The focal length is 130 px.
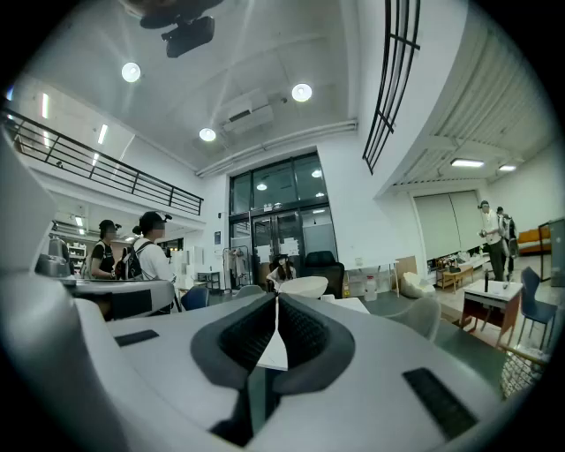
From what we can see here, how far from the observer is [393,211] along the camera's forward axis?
2703 millimetres

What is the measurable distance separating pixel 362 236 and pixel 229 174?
4939 millimetres

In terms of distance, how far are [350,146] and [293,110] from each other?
2.023 meters

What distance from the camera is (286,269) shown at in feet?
7.541

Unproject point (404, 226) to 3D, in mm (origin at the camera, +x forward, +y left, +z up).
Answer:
(2549, -3032, 59)

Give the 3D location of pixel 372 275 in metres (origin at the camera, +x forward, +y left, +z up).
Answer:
(2.435, -1.990, -1.008)

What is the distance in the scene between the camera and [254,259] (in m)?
4.057

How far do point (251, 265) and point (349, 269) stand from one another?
8.999ft

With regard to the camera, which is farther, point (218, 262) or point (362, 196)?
point (218, 262)

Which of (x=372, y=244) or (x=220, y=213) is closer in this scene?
(x=372, y=244)

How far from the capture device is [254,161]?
14.255ft

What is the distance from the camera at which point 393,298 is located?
78.35 inches

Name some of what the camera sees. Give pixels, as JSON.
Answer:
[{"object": "distant pan", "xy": [304, 287]}]

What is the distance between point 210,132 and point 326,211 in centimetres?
416.5

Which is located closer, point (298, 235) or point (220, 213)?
point (298, 235)

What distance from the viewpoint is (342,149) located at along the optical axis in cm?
340.4

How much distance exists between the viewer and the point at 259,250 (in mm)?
4049

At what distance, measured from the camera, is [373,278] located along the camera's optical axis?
2252 mm
